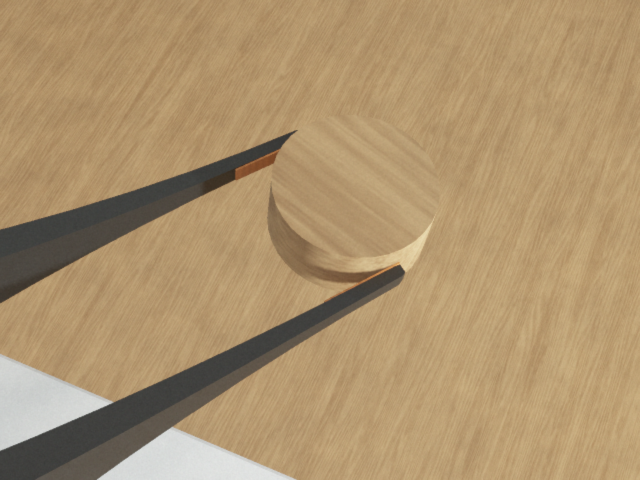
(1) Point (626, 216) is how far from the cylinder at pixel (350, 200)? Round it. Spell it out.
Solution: one hundred twenty-one centimetres
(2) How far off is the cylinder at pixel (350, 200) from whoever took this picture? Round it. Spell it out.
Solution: twenty-seven centimetres
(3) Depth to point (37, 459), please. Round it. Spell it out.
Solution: twenty-two centimetres
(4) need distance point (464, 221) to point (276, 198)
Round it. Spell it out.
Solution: one hundred seventeen centimetres
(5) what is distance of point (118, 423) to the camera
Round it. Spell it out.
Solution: twenty-three centimetres
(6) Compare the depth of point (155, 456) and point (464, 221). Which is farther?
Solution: point (464, 221)
